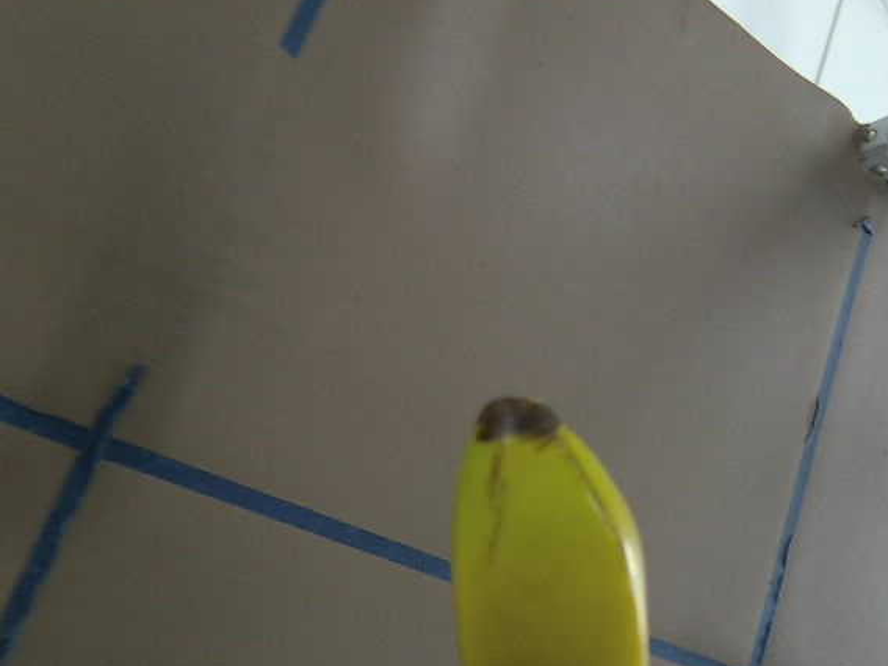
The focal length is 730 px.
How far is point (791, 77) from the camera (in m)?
0.508
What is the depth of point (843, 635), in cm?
50.3
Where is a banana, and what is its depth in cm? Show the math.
Position in the image: (548, 560)
Opposite edges: (453, 577), (642, 570)
Size in the image = √((642 − 453)² + (577 − 570)²) = 189 px
Actual size ≈ 3.7 cm
Depth = focal length × actual size ÷ size in the image = 730 × 3.7 ÷ 189 = 14.3 cm
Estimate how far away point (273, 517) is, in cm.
34.5
